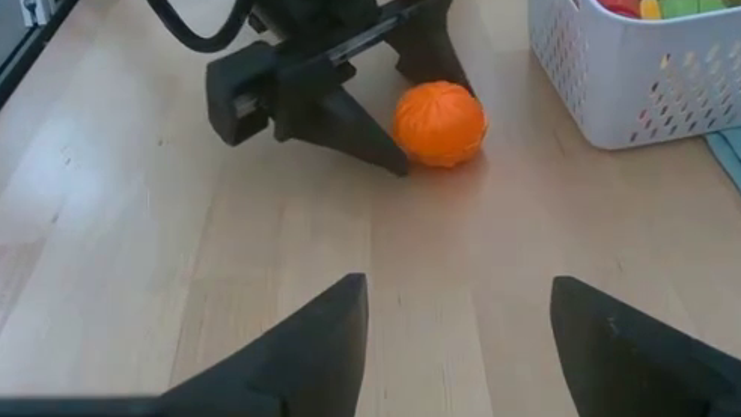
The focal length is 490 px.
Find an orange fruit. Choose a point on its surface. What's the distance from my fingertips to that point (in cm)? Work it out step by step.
Where the fingertips would meet: pixel (466, 303), depth ≈ 10.9 cm
Orange fruit: pixel (439, 122), depth ≈ 26.3 cm
Ahead = object depth − fingertip depth = 26.3 − 10.9 = 15.4 cm
Right of the fingertips ≈ 0.0 cm
Down from the fingertips ≈ -7.1 cm
Straight-line distance = √(ahead² + right² + down²) = √(15.4² + 0.0² + (-7.1)²) = 17.0 cm
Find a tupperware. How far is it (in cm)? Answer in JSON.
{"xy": [692, 65], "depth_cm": 22.9}
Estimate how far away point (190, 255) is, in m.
0.263
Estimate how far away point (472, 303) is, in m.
0.230
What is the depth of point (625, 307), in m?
0.088
